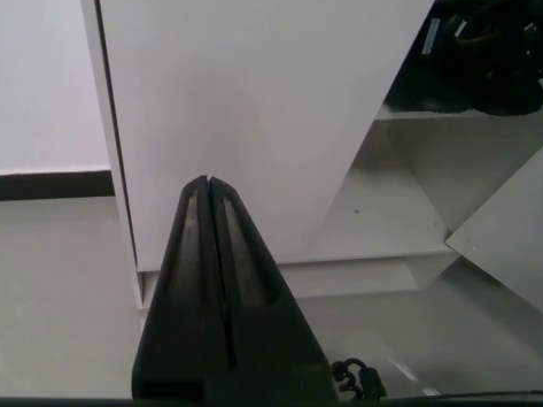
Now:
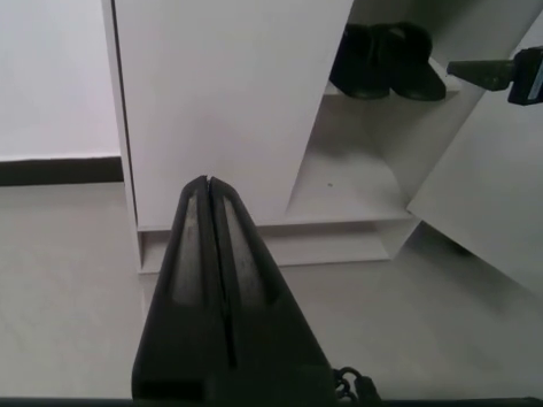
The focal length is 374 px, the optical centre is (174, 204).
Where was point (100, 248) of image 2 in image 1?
[94, 277]
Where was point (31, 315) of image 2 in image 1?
[15, 358]
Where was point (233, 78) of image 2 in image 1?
[253, 110]
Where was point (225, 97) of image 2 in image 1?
[242, 131]
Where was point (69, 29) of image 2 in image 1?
[52, 29]
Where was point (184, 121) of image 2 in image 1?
[189, 159]
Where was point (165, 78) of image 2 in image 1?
[165, 111]
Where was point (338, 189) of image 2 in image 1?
[367, 219]
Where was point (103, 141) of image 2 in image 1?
[93, 154]
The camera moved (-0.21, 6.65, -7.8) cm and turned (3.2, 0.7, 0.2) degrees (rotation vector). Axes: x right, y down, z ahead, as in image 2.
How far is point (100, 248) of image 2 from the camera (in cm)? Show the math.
In image 1: (94, 277)
Lens distortion: small
Corrected for the turn = (94, 277) rotated by (-3.2, -0.7, -0.2) degrees = (88, 299)
Shift in y = 299 - 248 = 51 px
Pixels from centre = 299 - 204 = 95 px
Depth = (focal length · move down - pixels from centre · move ahead) / shift = (374 · 6.65 - 95 · (-7.8)) / 51 = (2487.1 - (-741)) / 51 = 3228.1 / 51 = 63.3 cm
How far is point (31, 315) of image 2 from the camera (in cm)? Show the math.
In image 1: (15, 358)
Lens distortion: small
Corrected for the turn = (15, 358) rotated by (-3.2, -0.7, -0.2) degrees = (6, 385)
Shift in y = 385 - 315 = 70 px
Pixels from centre = 385 - 204 = 181 px
Depth = (focal length · move down - pixels from centre · move ahead) / shift = (374 · 6.65 - 181 · (-7.8)) / 70 = (2487.1 - (-1411.8)) / 70 = 3898.9 / 70 = 55.7 cm
